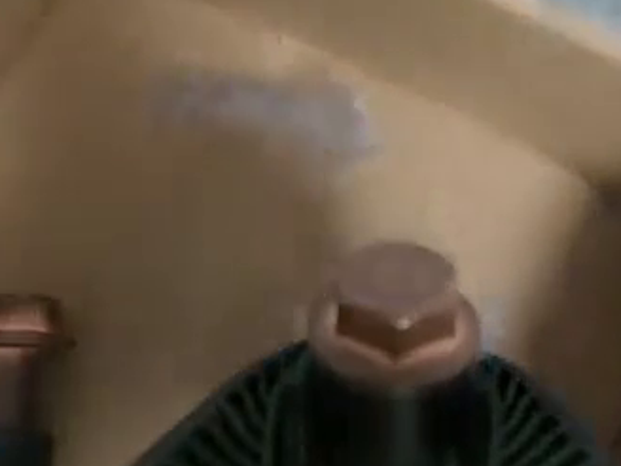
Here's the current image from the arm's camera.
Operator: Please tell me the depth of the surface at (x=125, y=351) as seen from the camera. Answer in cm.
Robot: 18.3
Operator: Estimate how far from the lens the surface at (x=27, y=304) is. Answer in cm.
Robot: 17.4
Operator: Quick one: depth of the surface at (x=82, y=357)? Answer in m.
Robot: 0.184
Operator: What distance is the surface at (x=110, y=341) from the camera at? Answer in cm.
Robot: 18.4
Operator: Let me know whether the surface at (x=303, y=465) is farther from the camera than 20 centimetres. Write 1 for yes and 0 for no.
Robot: 0
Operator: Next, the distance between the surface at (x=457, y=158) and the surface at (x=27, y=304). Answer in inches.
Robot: 3.6
